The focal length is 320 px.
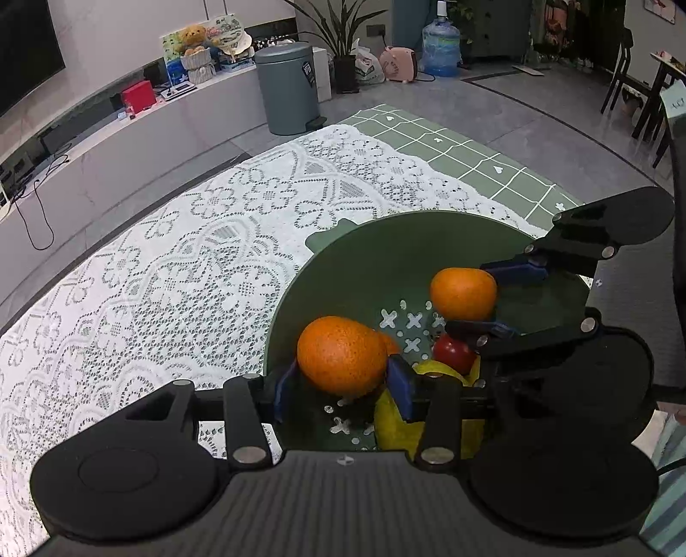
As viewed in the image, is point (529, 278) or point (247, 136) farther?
point (247, 136)

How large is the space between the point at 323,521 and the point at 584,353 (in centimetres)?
11.0

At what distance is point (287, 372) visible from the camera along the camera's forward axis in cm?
12.3

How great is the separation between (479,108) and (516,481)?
1.884m

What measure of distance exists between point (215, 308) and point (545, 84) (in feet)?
9.950

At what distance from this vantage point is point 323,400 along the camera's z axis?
19.5cm

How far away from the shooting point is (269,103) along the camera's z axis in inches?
48.06

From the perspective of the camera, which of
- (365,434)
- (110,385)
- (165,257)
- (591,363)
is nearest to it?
(591,363)

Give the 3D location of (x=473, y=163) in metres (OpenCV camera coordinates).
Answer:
(0.172, -0.166, 0.382)

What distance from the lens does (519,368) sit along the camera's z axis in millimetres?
129

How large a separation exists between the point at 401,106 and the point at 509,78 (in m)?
1.352

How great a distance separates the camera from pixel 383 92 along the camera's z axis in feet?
5.222

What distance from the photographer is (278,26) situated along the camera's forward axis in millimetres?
1275

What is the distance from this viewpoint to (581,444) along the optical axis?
49 mm

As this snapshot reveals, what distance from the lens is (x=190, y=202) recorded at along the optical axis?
0.367m

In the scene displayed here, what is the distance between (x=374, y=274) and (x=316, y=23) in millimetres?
1777

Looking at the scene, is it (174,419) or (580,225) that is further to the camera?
(580,225)

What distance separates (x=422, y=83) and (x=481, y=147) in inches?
67.21

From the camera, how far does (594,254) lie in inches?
4.63

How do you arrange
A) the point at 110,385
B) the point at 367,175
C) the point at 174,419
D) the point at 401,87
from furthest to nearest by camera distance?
the point at 401,87 → the point at 367,175 → the point at 110,385 → the point at 174,419

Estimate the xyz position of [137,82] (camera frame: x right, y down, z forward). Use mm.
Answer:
(-997, -985, 1054)

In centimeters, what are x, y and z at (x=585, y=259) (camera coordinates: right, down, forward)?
(11.7, -1.3, 12.4)

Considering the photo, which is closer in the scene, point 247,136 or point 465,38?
point 247,136
